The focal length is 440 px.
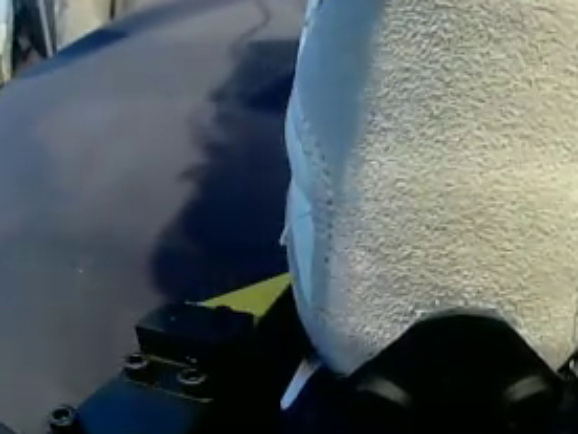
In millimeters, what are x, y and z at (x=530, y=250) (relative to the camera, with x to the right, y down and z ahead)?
(42, 7, 70)

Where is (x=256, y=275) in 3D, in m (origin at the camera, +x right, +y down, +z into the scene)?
(-0.013, 0.023, 0.173)

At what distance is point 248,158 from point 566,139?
0.611 feet

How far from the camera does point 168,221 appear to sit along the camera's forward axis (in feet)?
0.67

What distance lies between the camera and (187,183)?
0.22 metres

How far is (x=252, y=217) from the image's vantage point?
200 millimetres

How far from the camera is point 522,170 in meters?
0.07

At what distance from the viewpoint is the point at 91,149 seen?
0.855 feet

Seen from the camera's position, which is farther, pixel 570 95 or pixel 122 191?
pixel 122 191

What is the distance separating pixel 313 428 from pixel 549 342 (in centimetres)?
7.8

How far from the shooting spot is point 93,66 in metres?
0.38

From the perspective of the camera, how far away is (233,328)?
0.307 ft

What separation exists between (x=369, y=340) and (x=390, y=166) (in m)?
0.03

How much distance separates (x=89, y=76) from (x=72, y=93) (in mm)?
33

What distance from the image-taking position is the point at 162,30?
0.45 m

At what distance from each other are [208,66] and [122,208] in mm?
181

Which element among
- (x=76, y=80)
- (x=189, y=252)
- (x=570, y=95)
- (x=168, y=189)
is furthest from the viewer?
(x=76, y=80)

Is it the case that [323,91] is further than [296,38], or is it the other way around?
[296,38]

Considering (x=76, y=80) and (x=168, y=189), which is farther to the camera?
(x=76, y=80)

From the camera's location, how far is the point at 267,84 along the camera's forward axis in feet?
1.02

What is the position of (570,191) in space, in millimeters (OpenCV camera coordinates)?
(50, -3, 68)

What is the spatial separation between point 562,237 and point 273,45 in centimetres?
35.1

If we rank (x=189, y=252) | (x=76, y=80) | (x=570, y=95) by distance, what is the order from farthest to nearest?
(x=76, y=80), (x=189, y=252), (x=570, y=95)
